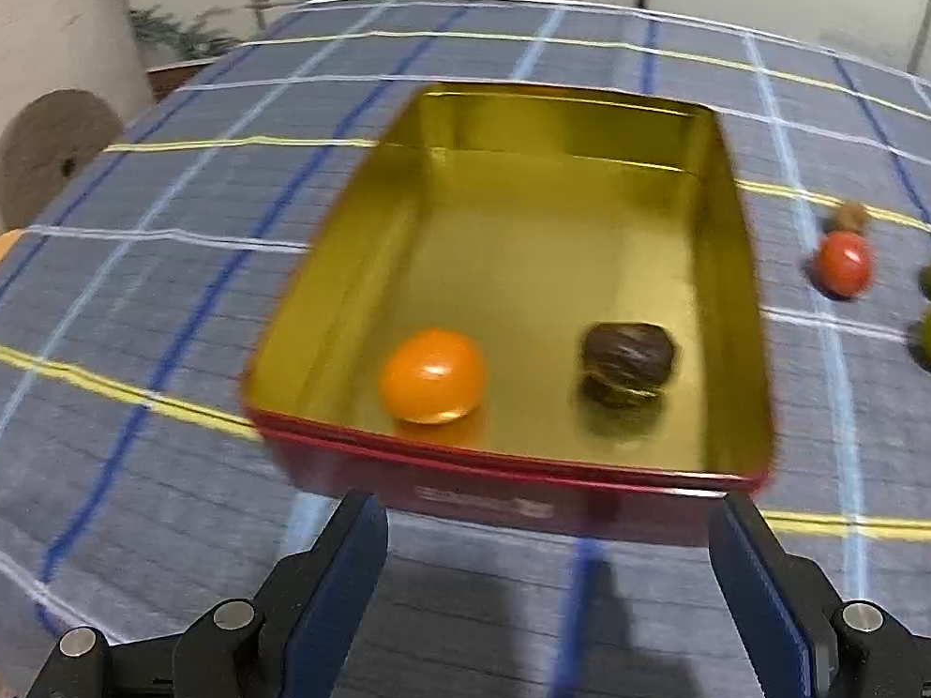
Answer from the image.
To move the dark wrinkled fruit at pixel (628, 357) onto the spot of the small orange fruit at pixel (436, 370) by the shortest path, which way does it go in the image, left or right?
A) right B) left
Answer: B
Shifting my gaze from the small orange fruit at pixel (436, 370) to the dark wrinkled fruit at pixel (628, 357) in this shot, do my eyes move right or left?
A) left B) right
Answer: B
